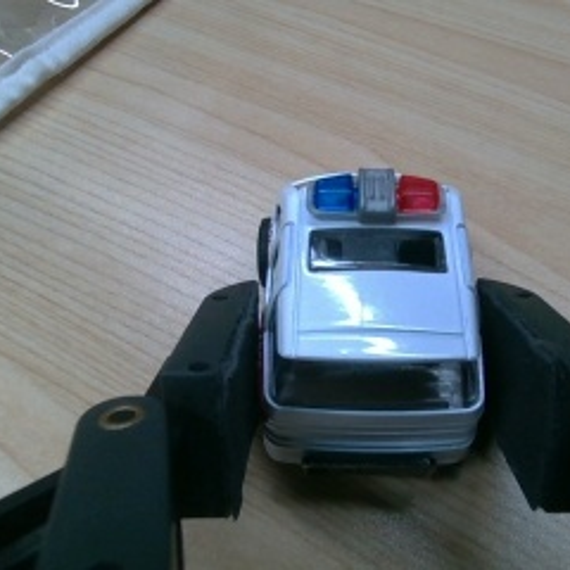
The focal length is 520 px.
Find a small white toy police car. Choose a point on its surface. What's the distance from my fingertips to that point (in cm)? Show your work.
Where the fingertips would meet: pixel (365, 324), depth ≈ 11.2 cm
Small white toy police car: pixel (371, 362), depth ≈ 7.5 cm
Ahead = object depth - fingertip depth = 7.5 - 11.2 = -3.7 cm
Right of the fingertips ≈ -0.2 cm
Down from the fingertips ≈ 0.3 cm
Distance = √(ahead² + right² + down²) = √((-3.7)² + (-0.2)² + 0.3²) = 3.7 cm
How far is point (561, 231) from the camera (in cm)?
12.9
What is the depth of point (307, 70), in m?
0.162
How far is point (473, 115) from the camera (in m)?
0.152
